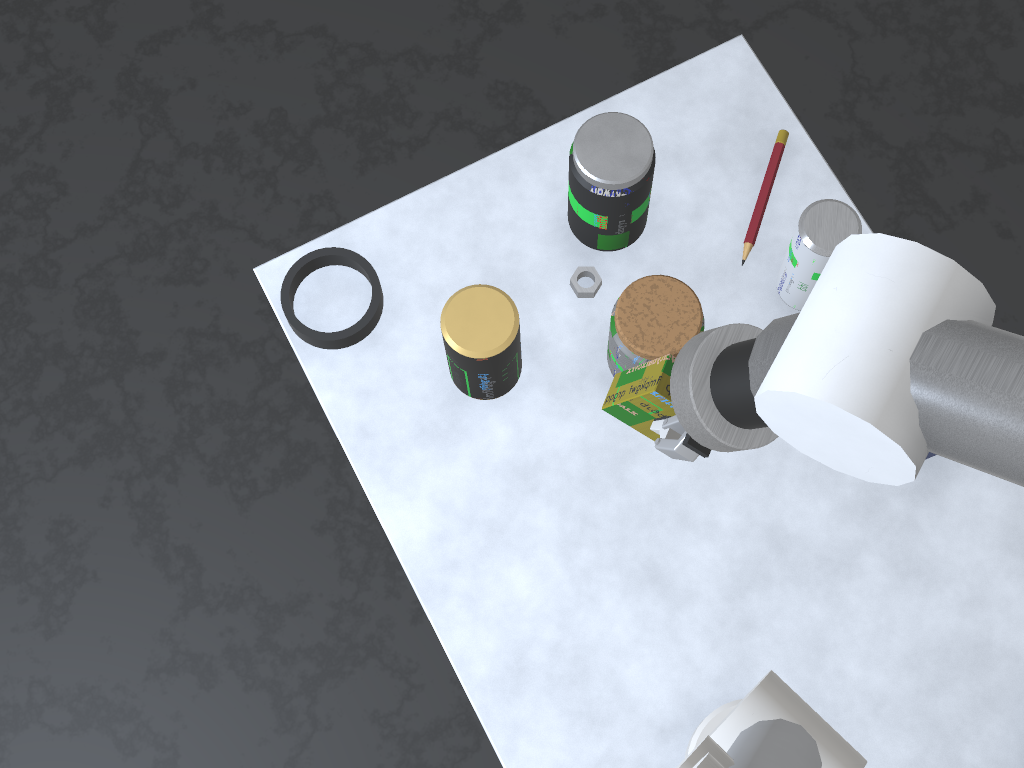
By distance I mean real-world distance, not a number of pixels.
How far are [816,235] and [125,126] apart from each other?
1552mm

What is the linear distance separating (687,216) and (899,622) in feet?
1.37

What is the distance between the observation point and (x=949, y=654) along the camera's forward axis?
4.041 ft

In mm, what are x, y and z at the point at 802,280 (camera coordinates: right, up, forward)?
(254, 90, 1269)

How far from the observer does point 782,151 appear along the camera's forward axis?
1.38 metres

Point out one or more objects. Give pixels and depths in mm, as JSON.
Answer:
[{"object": "pencil", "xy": [764, 193], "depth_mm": 1360}, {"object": "can", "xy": [814, 248], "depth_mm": 1209}]

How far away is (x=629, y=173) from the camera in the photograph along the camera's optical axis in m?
1.22

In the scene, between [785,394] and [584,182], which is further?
[584,182]

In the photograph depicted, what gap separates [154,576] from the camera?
2194 millimetres

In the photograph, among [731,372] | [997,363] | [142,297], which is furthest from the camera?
[142,297]

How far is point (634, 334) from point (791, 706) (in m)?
0.34

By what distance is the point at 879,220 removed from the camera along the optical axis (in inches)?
92.40

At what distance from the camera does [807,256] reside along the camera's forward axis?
1.23 metres

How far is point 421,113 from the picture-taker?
2.43 meters

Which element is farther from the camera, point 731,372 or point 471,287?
point 471,287

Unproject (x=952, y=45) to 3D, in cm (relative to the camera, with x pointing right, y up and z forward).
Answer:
(74.1, 56.9, 244.4)

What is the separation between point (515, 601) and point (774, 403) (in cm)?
50.9

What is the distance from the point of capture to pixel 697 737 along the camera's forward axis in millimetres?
1182
